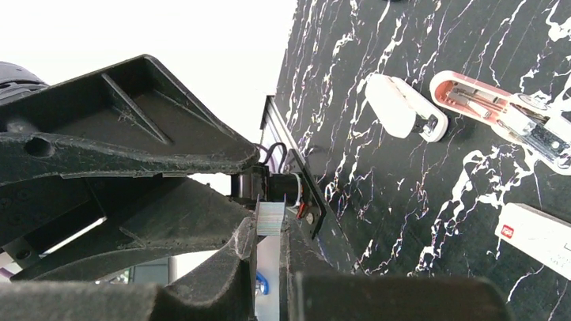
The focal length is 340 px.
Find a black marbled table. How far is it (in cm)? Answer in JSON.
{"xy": [395, 196], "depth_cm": 39.2}
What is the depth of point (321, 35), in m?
0.593
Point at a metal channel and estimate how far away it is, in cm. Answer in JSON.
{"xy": [544, 139], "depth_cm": 23.0}
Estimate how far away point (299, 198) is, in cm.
62.7
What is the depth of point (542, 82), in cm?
24.2
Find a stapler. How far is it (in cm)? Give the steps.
Position in the image: (516, 122)
Edges: (504, 139), (529, 95)
Apparent size = sqrt((529 - 504)^2 + (139 - 95)^2) = 51 px
True size: about 3.4 cm
Distance = focal length * true size / apparent size = 340 * 3.4 / 51 = 22.7 cm
